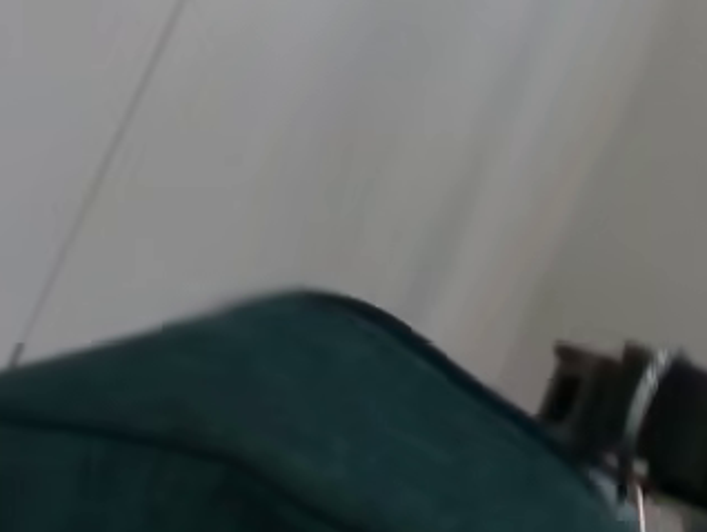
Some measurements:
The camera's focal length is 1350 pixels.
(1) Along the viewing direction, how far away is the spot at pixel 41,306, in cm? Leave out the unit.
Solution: 67.5
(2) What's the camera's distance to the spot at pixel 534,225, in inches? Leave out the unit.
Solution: 58.4
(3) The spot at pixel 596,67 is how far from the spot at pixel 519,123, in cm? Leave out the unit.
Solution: 21.4
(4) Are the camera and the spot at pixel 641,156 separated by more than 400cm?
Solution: No
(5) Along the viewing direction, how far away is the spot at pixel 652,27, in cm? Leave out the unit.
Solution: 160.9
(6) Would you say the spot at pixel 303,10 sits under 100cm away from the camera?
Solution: Yes
